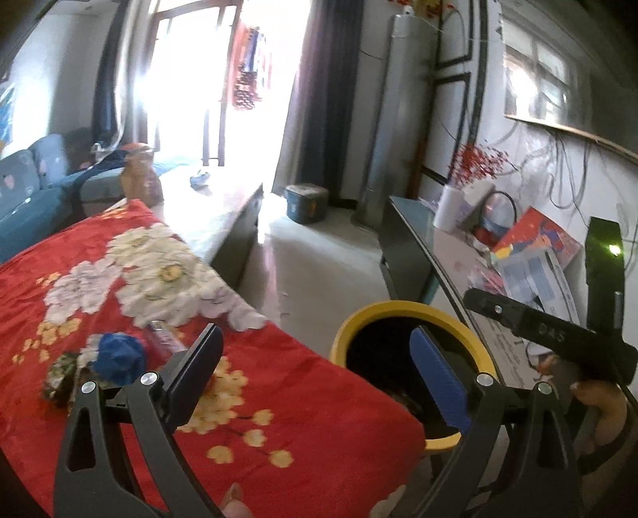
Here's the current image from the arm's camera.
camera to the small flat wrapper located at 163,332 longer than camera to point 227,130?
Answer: no
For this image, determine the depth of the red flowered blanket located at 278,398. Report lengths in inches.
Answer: approximately 7.5 in
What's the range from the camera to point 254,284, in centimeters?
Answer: approximately 121.0 cm
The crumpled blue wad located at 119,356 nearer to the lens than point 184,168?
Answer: yes
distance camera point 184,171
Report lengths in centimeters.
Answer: approximately 136.4 cm
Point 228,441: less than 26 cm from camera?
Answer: yes
